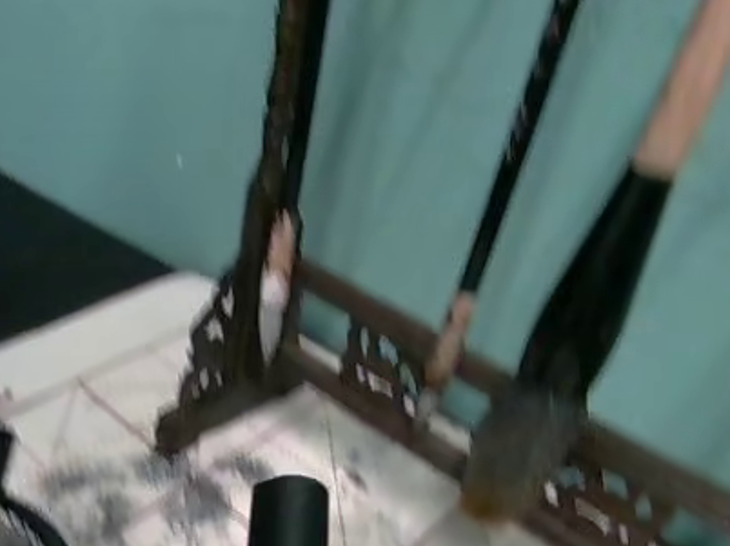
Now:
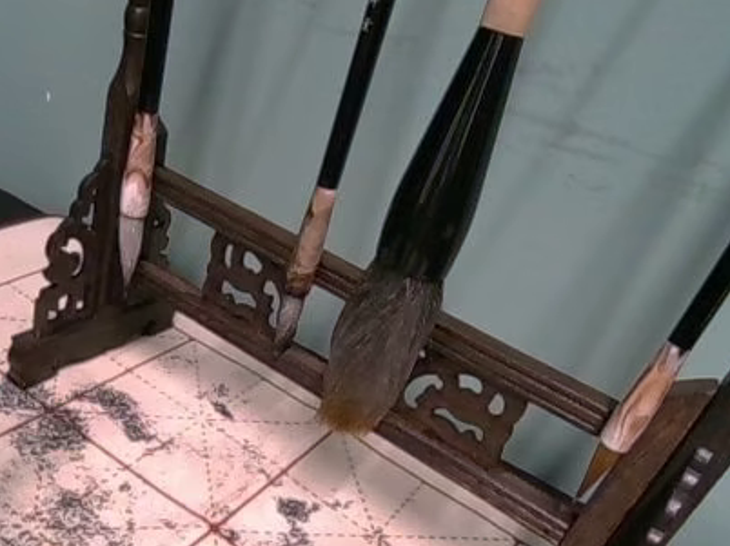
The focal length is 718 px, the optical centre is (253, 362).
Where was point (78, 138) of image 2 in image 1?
[210, 202]
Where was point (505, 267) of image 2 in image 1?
[647, 339]
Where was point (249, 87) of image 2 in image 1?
[378, 159]
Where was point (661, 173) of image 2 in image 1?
out of view
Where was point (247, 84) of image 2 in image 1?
[376, 155]
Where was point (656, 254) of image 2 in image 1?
out of view
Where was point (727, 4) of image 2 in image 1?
out of view
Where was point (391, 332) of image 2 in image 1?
[534, 443]
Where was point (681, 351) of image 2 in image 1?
out of view
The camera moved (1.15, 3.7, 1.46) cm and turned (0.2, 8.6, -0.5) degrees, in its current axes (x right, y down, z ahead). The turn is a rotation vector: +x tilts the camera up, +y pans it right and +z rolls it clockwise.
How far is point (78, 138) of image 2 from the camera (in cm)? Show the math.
Match in image 1: (210, 202)
Lens distortion: small
Corrected for the turn = (210, 202) rotated by (-0.2, -8.6, 0.5) degrees = (102, 201)
Parallax in y = 201 − 138 = 63 px
Pixels from centre = 201 − 362 = -161 px
Depth = (focal length × move down − pixels from centre × move ahead) ÷ parallax = (718 × 3.7 − (-161) × 1.46) ÷ 63 = (2656.6 − (-235.06)) ÷ 63 = 2891.66 ÷ 63 = 45.9 cm
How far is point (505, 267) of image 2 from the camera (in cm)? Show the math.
Match in image 1: (647, 339)
Lens distortion: small
Corrected for the turn = (647, 339) rotated by (-0.2, -8.6, 0.5) degrees = (517, 346)
Parallax in y = 346 − 267 = 79 px
Pixels from centre = 346 − 362 = -16 px
Depth = (focal length × move down − pixels from centre × move ahead) ÷ parallax = (718 × 3.7 − (-16) × 1.46) ÷ 79 = (2656.6 − (-23.36)) ÷ 79 = 2679.96 ÷ 79 = 33.9 cm
